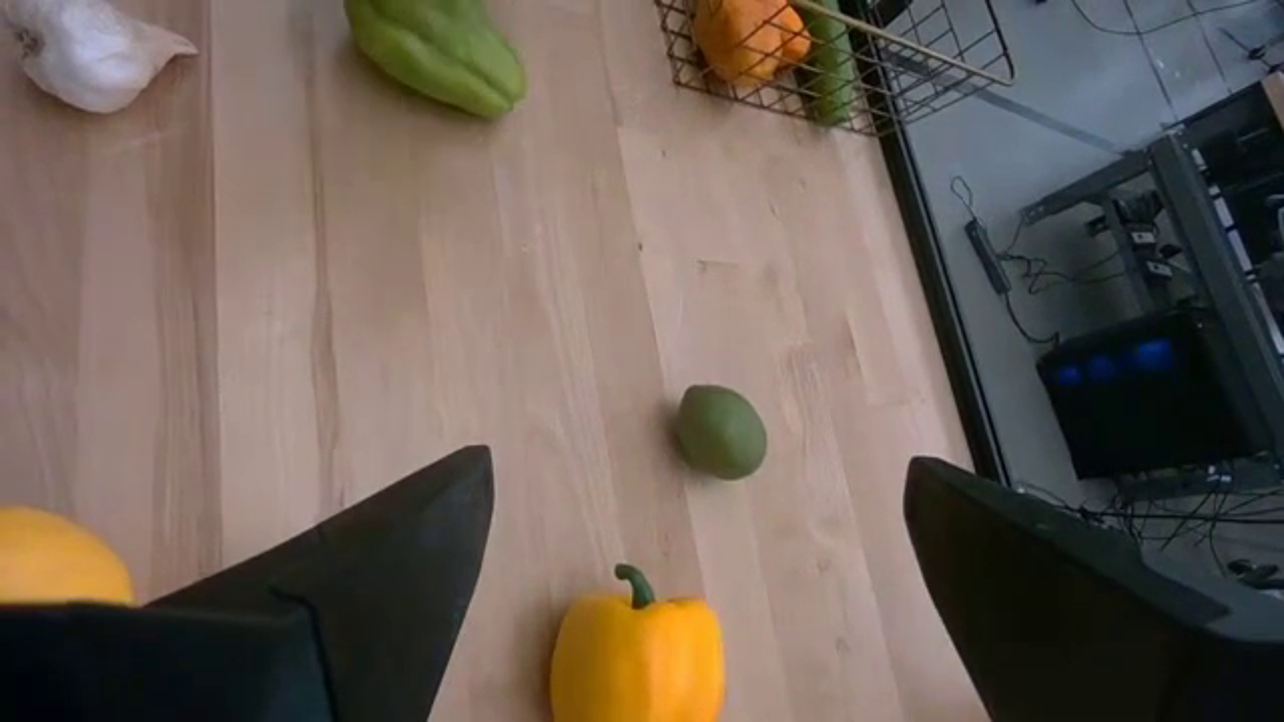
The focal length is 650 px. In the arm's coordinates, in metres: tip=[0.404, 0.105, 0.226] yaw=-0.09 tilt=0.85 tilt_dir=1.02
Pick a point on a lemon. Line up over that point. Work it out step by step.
Lemon: at (61, 568)
Where the gripper would land: (439, 569)
Offset right in the image ≈ -0.127 m
Offset up in the image ≈ -0.008 m
Image right, in the arm's axes = (cos(yaw), sin(yaw)) = (cos(-0.09), sin(-0.09)) = (0.996, -0.090)
Image up, in the arm's axes = (-sin(yaw), cos(yaw)) = (0.090, 0.996)
Move = offset right * image right + offset up * image up = -0.127 * (0.996, -0.090) + (-0.008) * (0.090, 0.996) = (-0.127, 0.003) m
Goal = tip + move = (0.404, 0.105) + (-0.127, 0.003) = (0.277, 0.108) m
Distance to move = sqrt((-0.127)^2 + 0.003^2) = 0.127 m
Already lined up (within 0.02 m)? 0.127 >= 0.02, so no
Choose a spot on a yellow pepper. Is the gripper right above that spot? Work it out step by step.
Yellow pepper: at (638, 644)
Where the gripper would land: (439, 569)
Offset right in the image ≈ 0.076 m
Offset up in the image ≈ -0.032 m
Image right, in the arm's axes = (cos(yaw), sin(yaw)) = (cos(-0.09), sin(-0.09)) = (0.996, -0.090)
Image up, in the arm's axes = (-sin(yaw), cos(yaw)) = (0.090, 0.996)
Move = offset right * image right + offset up * image up = 0.076 * (0.996, -0.090) + (-0.032) * (0.090, 0.996) = (0.073, -0.039) m
Goal = tip + move = (0.404, 0.105) + (0.073, -0.039) = (0.477, 0.066) m
Distance to move = sqrt(0.073^2 + (-0.039)^2) = 0.083 m
Lined up (within 0.02 m)? 0.083 >= 0.02, so no
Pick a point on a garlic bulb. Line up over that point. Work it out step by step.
Garlic bulb: at (95, 53)
Where the gripper would land: (439, 569)
Offset right in the image ≈ -0.169 m
Offset up in the image ≈ 0.189 m
Image right, in the arm's axes = (cos(yaw), sin(yaw)) = (cos(-0.09), sin(-0.09)) = (0.996, -0.090)
Image up, in the arm's axes = (-sin(yaw), cos(yaw)) = (0.090, 0.996)
Move = offset right * image right + offset up * image up = -0.169 * (0.996, -0.090) + 0.189 * (0.090, 0.996) = (-0.151, 0.203) m
Goal = tip + move = (0.404, 0.105) + (-0.151, 0.203) = (0.253, 0.308) m
Distance to move = sqrt((-0.151)^2 + 0.203^2) = 0.253 m
Already lined up (within 0.02 m)? 0.253 >= 0.02, so no
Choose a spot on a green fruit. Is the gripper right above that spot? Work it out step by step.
Green fruit: at (719, 422)
Where the gripper would land: (439, 569)
Offset right in the image ≈ 0.141 m
Offset up in the image ≈ 0.084 m
Image right, in the arm's axes = (cos(yaw), sin(yaw)) = (cos(-0.09), sin(-0.09)) = (0.996, -0.090)
Image up, in the arm's axes = (-sin(yaw), cos(yaw)) = (0.090, 0.996)
Move = offset right * image right + offset up * image up = 0.141 * (0.996, -0.090) + 0.084 * (0.090, 0.996) = (0.148, 0.071) m
Goal = tip + move = (0.404, 0.105) + (0.148, 0.071) = (0.552, 0.176) m
Distance to move = sqrt(0.148^2 + 0.071^2) = 0.164 m
Lined up (within 0.02 m)? 0.164 >= 0.02, so no
